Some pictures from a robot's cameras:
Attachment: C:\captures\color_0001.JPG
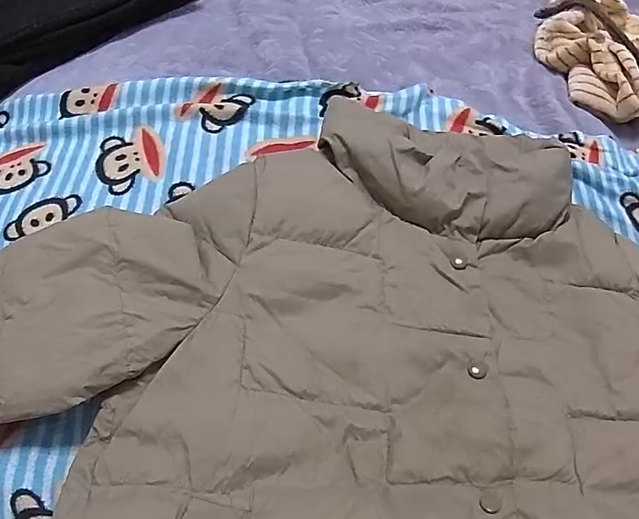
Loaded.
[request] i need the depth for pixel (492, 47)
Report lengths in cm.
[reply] 72.2 centimeters.
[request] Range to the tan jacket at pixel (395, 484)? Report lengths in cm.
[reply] 30.5 centimeters.
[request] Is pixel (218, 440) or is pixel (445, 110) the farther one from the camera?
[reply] Pixel (445, 110).
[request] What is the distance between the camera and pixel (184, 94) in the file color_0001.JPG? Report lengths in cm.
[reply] 54.3 centimeters.
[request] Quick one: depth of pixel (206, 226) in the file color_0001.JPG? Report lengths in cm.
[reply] 41.4 centimeters.
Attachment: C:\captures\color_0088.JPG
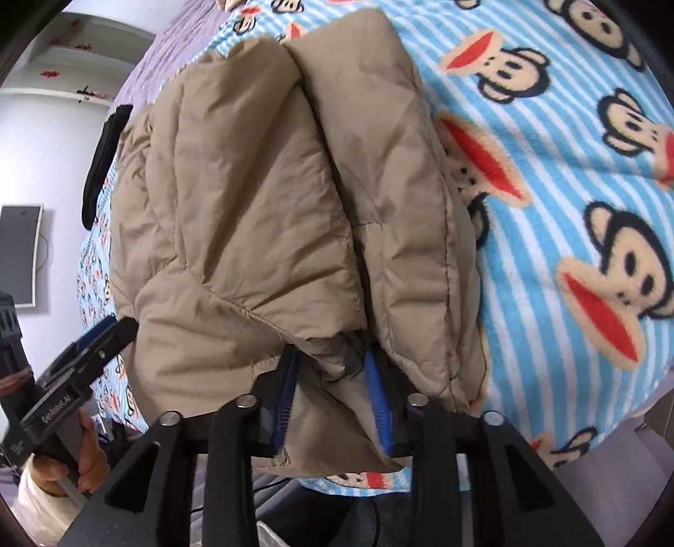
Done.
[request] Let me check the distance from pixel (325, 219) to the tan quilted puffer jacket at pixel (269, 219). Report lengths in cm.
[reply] 2.2 centimeters.
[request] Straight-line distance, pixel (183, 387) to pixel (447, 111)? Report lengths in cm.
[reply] 21.9 centimeters.
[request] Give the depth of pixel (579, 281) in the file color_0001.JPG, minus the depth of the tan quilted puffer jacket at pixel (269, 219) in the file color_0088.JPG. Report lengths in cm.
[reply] 33.9 centimeters.
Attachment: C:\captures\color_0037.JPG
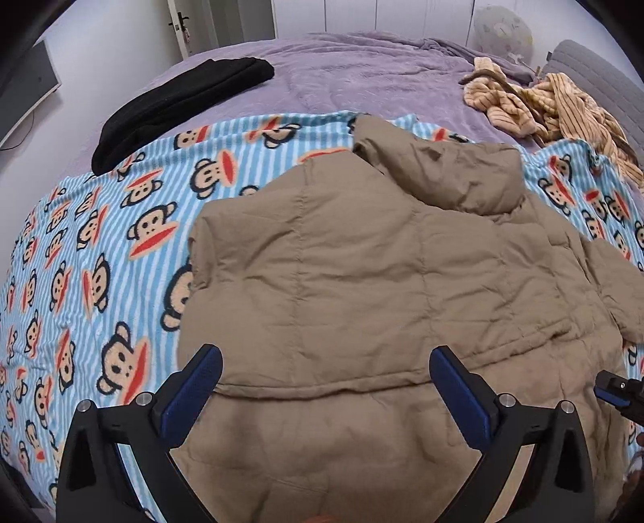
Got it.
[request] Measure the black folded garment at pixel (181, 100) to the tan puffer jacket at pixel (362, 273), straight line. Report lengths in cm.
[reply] 52.3 centimeters.
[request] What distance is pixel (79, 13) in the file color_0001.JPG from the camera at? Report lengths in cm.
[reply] 60.9 centimeters.
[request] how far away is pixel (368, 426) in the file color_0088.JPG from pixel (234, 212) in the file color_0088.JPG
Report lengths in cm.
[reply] 11.4 centimeters.
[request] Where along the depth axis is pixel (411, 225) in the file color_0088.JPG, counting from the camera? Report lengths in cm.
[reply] 8.5 centimeters.
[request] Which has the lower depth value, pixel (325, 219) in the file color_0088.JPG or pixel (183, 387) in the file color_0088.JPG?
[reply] Pixel (325, 219) in the file color_0088.JPG.
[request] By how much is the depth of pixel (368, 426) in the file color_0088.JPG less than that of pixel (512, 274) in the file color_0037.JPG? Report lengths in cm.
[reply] 8.4 centimeters.
